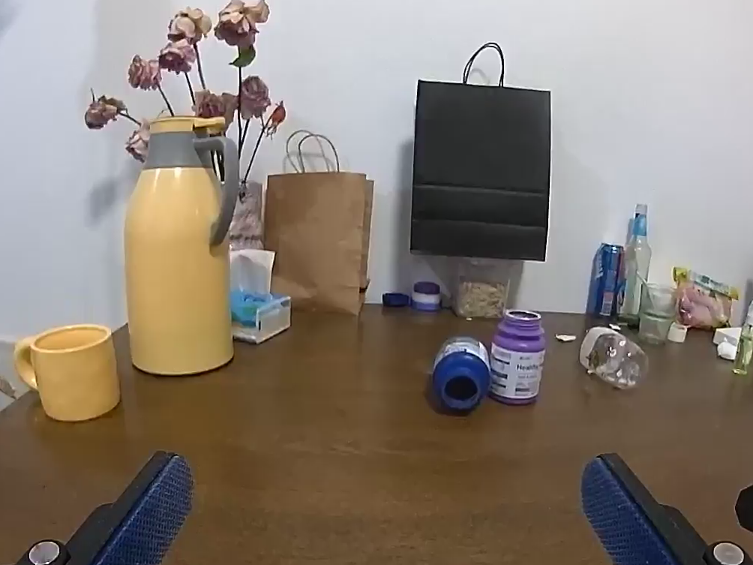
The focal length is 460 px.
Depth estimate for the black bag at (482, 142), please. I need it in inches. 30.4 in
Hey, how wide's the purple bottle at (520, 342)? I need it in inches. 2.4 in
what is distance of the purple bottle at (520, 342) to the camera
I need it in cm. 49.6 cm
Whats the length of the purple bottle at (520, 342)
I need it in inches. 4.2 in
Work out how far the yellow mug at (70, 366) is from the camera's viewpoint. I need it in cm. 36.9 cm
